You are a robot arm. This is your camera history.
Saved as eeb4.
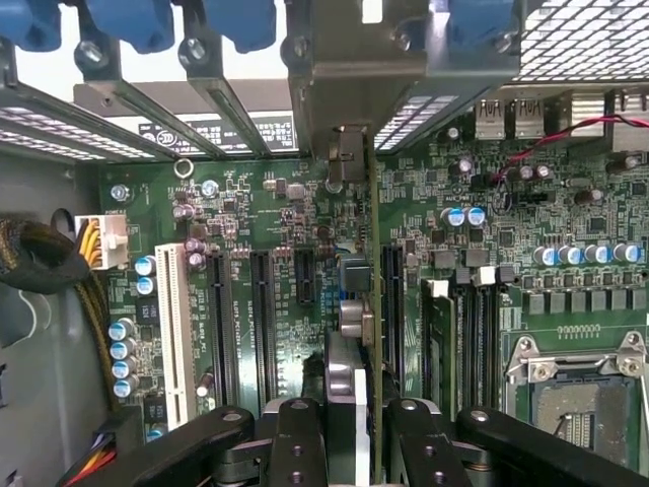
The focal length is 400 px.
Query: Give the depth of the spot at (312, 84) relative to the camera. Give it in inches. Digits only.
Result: 3.4
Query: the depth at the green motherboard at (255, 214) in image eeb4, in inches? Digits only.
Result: 7.4
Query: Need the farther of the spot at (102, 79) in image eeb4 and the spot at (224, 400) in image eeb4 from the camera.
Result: spot at (224, 400) in image eeb4
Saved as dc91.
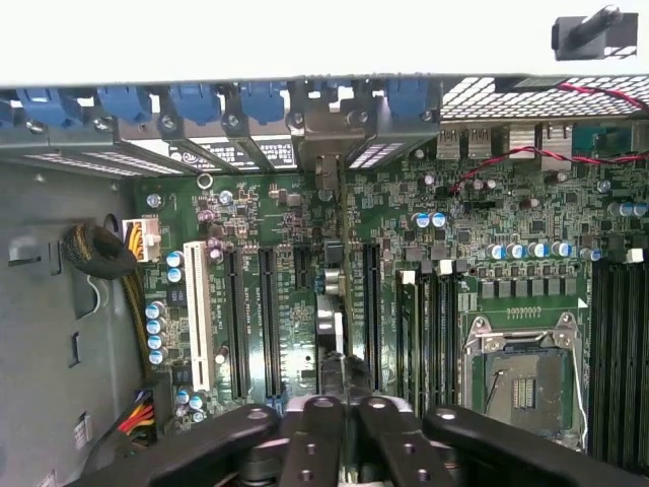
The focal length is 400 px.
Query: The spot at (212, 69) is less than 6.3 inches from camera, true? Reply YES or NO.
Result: YES.
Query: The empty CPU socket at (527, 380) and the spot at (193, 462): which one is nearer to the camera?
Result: spot at (193, 462)
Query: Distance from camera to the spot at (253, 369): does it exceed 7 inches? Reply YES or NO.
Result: YES.
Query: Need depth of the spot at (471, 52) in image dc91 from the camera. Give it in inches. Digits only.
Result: 3.4
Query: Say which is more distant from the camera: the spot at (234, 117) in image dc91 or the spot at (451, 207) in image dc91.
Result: spot at (451, 207) in image dc91
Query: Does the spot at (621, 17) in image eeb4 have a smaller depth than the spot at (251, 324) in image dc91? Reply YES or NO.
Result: YES.
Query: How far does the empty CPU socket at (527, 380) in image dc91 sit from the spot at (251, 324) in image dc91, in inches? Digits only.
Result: 6.9
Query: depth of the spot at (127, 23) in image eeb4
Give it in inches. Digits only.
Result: 2.7
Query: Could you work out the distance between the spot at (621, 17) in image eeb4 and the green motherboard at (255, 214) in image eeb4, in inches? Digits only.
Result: 5.7
